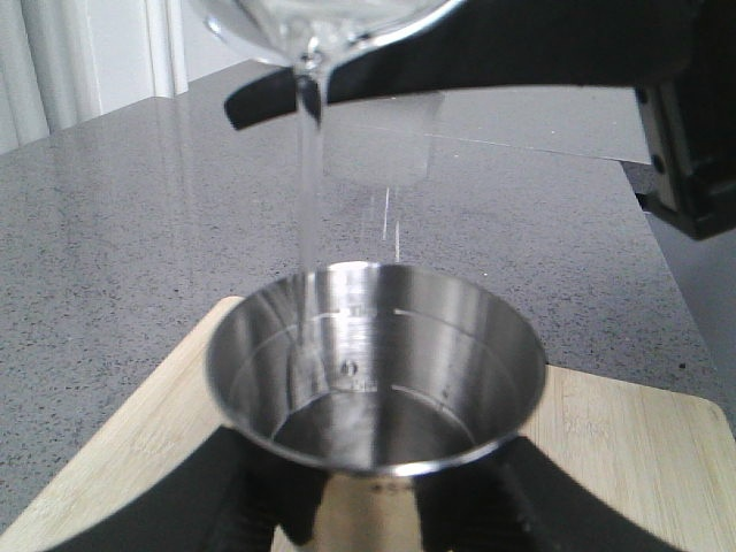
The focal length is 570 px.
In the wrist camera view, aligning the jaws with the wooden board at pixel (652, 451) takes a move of 13.2 centimeters to the right and 10.5 centimeters down.
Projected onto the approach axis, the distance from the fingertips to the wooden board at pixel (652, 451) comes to 11.4 centimeters.
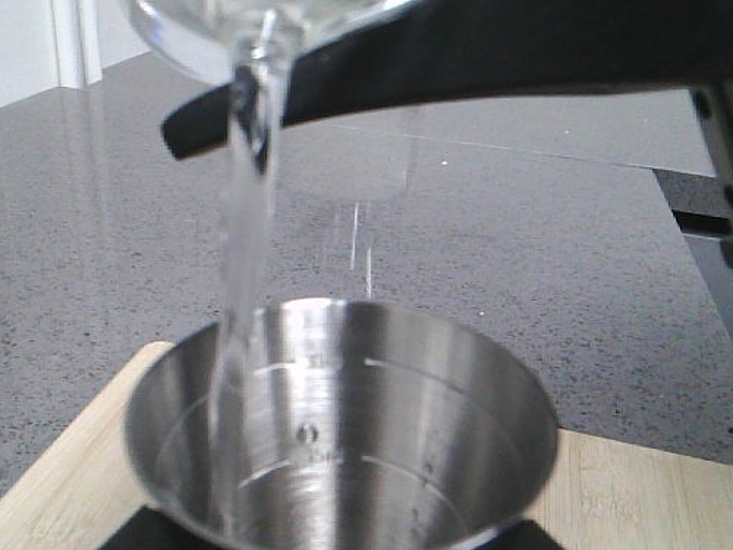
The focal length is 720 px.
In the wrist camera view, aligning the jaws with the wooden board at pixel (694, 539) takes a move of 13.2 centimeters to the right and 10.5 centimeters down.
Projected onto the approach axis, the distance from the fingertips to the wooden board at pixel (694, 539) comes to 11.5 centimeters.
